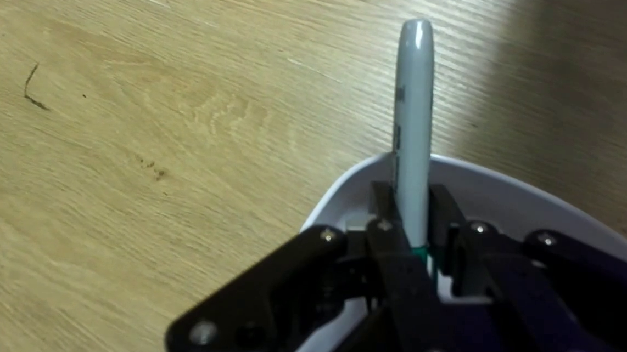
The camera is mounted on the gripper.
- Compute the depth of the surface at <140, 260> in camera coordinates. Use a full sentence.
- Looking through the camera, the surface at <140, 260> is about 28.1 centimeters away.
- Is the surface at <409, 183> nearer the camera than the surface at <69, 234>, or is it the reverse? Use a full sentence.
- From the camera's viewpoint, the closer of the surface at <409, 183> and the surface at <69, 234> is the surface at <409, 183>.
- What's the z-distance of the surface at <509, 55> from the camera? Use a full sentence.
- From the viewpoint of this photo, the surface at <509, 55> is 25.6 centimeters away.
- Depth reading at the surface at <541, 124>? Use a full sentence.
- Judging by eye, the surface at <541, 124> is 24.7 centimeters from the camera.
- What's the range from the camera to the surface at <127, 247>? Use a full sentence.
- The z-distance from the camera to the surface at <127, 247> is 28.4 centimeters.
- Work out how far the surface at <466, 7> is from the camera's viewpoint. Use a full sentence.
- The distance from the camera to the surface at <466, 7> is 26.5 centimeters.
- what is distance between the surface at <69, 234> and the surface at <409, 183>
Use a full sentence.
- Between the surface at <69, 234> and the surface at <409, 183>, the distance is 25.5 centimeters.
